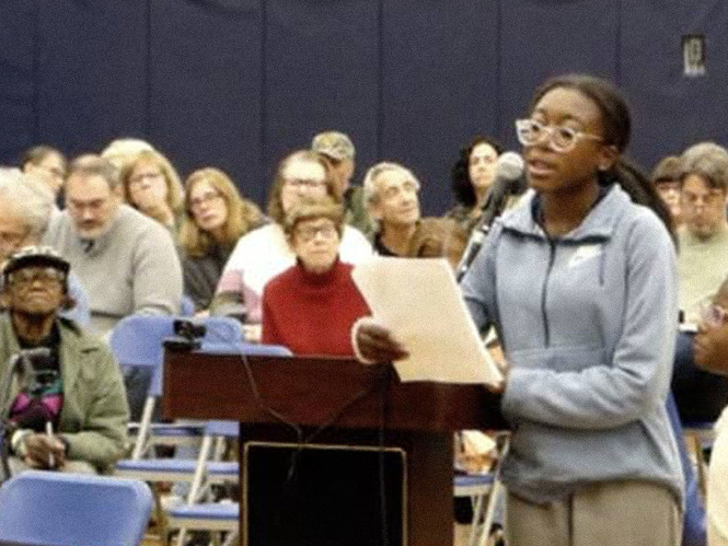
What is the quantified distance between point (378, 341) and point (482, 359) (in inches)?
8.7

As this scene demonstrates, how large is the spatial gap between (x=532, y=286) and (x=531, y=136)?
31 centimetres

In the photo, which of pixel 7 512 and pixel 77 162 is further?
pixel 77 162

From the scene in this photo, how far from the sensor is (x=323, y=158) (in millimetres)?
13350

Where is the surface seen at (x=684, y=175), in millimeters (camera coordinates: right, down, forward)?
(1238, -376, 10826)

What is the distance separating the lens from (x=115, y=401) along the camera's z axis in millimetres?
8969

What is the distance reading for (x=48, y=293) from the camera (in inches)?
350

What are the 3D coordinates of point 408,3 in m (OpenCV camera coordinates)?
(0.29, -1.76, 18.35)

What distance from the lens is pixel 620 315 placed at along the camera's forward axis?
569 cm

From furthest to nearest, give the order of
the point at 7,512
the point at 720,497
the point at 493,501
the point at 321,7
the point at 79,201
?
1. the point at 321,7
2. the point at 79,201
3. the point at 493,501
4. the point at 7,512
5. the point at 720,497

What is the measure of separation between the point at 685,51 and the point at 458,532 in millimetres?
7838

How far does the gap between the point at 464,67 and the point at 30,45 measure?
2.89 meters

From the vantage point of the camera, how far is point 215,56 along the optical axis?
60.8 ft

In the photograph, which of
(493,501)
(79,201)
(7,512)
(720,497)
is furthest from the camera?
(79,201)

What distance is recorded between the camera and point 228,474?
361 inches

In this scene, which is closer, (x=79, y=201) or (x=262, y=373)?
(x=262, y=373)

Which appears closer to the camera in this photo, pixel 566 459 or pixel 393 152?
pixel 566 459

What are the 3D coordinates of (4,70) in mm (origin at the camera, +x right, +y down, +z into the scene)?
(-2389, -1347, 18678)

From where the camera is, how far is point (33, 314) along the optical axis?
29.1ft

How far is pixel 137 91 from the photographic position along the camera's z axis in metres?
18.7

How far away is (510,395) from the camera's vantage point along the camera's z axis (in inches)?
220

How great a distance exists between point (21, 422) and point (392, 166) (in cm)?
404

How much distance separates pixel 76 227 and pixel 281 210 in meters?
1.18
